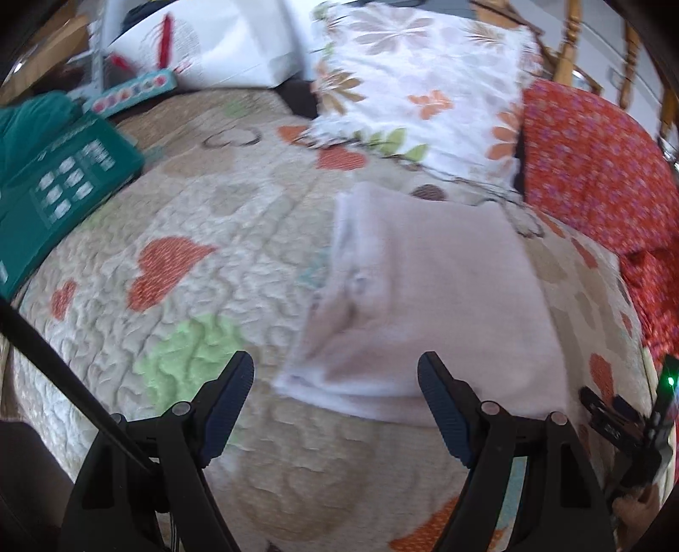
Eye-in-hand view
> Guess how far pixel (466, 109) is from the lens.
around 33.3 cm
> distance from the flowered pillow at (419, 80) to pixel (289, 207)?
around 33.8 cm
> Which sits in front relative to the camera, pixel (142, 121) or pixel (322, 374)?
pixel (322, 374)
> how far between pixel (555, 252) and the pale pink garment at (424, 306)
around 35.4 cm
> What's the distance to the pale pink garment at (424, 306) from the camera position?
around 18.2 cm
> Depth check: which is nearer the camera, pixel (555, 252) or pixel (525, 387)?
pixel (525, 387)
